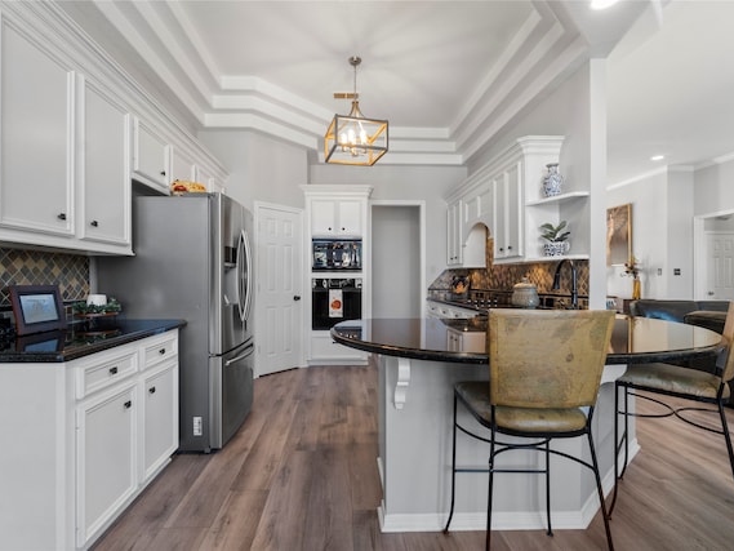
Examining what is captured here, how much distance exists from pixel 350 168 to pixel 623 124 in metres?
3.57

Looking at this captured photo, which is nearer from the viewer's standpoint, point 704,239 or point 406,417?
point 406,417

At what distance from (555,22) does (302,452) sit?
11.9ft

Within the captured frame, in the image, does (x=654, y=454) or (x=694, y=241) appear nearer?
(x=654, y=454)

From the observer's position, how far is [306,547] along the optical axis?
5.30 feet

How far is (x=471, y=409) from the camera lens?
1.49 metres

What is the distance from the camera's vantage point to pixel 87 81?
1883 millimetres

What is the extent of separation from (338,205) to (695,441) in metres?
4.06

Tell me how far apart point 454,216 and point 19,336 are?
15.5 feet

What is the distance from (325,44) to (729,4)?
9.74ft

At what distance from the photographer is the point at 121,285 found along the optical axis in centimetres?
238

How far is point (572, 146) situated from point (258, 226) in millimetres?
3301

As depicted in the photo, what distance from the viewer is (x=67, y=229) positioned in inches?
69.5

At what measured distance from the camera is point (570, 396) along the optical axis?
130 centimetres

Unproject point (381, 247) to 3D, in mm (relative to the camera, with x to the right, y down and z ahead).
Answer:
(238, -494, 6401)

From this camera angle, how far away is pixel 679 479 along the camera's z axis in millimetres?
2216

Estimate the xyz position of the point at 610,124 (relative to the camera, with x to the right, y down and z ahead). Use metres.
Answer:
(3.05, -1.89, 4.71)

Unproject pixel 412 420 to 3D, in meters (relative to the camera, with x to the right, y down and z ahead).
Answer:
(0.21, 0.68, 1.74)

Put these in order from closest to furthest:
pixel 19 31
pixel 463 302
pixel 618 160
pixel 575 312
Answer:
pixel 575 312
pixel 19 31
pixel 463 302
pixel 618 160

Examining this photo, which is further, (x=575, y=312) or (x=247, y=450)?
(x=247, y=450)

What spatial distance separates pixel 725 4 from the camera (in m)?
2.64

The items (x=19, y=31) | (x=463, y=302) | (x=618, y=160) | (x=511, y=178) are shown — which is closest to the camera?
(x=19, y=31)

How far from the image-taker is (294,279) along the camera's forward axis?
4756 mm
